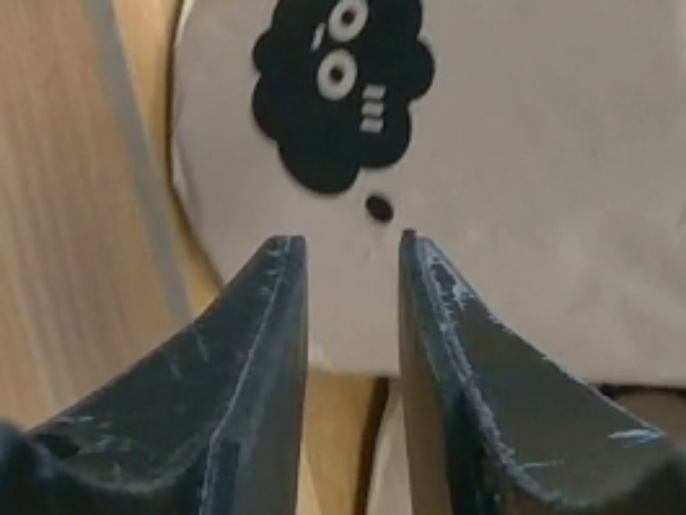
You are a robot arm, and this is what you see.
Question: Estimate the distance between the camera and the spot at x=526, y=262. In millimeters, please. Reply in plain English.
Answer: Somewhere near 183 mm.

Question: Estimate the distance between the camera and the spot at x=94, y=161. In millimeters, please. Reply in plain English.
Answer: Somewhere near 481 mm.

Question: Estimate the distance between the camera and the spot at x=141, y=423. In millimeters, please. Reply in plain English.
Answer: Somewhere near 82 mm.

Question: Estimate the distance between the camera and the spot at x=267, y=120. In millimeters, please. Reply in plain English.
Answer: Somewhere near 199 mm.

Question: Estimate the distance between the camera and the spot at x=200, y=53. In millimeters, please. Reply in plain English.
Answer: Somewhere near 206 mm.

